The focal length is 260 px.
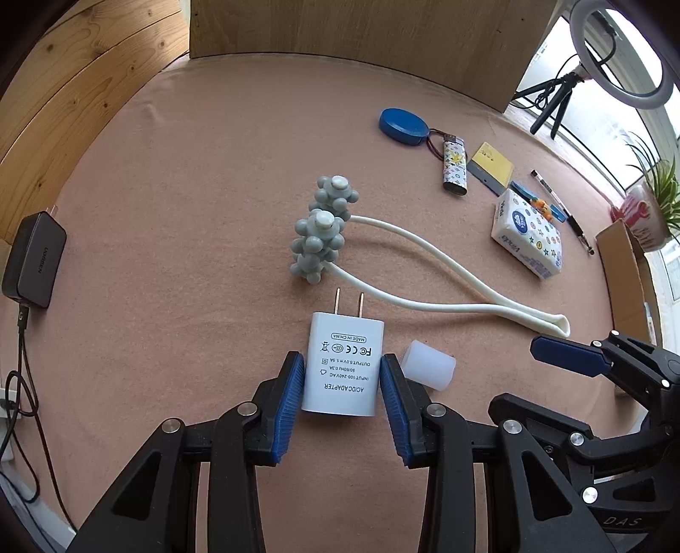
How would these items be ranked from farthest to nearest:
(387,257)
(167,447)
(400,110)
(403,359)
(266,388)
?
(400,110) → (387,257) → (403,359) → (266,388) → (167,447)

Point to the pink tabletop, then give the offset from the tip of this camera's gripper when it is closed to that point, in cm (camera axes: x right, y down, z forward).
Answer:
[191,212], offset (-9.9, -8.6, 1.7)

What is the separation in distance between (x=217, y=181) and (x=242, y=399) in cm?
14.4

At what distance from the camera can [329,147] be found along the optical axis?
0.191 meters

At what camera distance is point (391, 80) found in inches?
10.66

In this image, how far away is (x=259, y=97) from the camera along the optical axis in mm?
205

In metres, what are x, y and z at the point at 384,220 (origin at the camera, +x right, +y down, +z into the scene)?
(0.030, -0.048, 0.174)

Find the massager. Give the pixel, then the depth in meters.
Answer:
(425, 272), 0.167 meters

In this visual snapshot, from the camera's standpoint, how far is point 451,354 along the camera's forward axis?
15.1 cm

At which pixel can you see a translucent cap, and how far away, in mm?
(428, 365), 133 mm

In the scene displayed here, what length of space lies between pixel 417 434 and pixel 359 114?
0.265m

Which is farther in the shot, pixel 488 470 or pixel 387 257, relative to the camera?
pixel 387 257

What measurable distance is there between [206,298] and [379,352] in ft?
0.319

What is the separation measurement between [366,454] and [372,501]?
0.104 ft

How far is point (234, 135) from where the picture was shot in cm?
17.8

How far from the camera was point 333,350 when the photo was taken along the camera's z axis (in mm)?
115

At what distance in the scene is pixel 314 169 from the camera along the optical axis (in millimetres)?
179

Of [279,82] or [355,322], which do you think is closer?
[355,322]

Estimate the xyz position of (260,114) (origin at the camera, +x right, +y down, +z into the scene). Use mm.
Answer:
(-76, -162, 194)

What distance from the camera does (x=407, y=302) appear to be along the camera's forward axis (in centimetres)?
14.7
